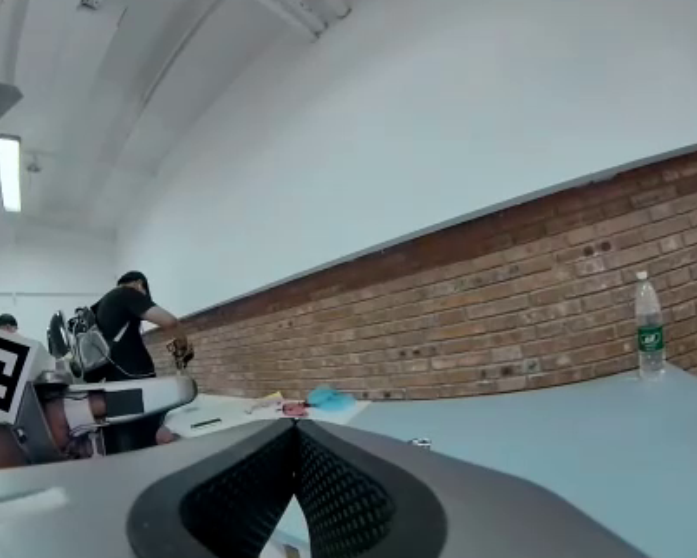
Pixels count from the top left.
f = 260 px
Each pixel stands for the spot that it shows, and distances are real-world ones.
- The spot at x=104, y=246 from the spot at x=359, y=409, distance?
- 13.5 ft.
- What's the spatial distance between the spot at x=110, y=142 and the spot at x=491, y=219?
- 9.9 ft.
- How far does the camera sit from the spot at x=104, y=246?
- 9.2 ft.
- distance from camera to the spot at x=491, y=219?
- 3.1 ft.
- If you measured straight from the spot at x=160, y=246 to the spot at x=177, y=137 with a ruler, what would you get?
- 3.4 ft.
- How much distance separates the camera from the spot at x=359, y=409?
- 3.4 ft.
- distance camera the spot at x=177, y=137
- 6.4 ft.
- Distance of the spot at x=439, y=89 from the lens?
- 3.0 ft.
